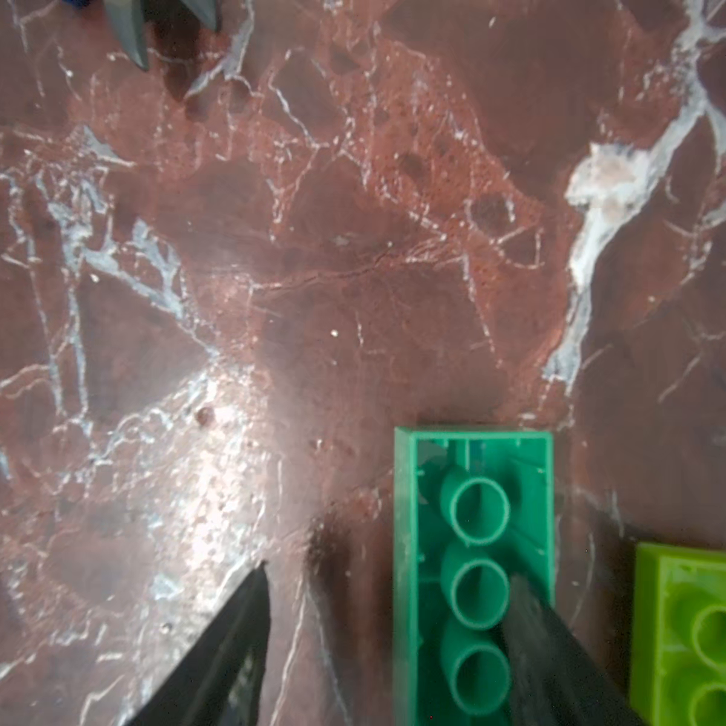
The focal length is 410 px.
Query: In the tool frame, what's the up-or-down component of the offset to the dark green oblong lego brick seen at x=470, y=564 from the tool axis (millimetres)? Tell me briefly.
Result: About 13 mm up.
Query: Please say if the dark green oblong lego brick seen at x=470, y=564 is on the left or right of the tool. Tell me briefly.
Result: Pretty sure it's right.
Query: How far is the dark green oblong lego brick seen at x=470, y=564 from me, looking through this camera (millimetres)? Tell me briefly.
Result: Close to 86 mm.
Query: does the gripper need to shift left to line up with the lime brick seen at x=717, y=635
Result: No
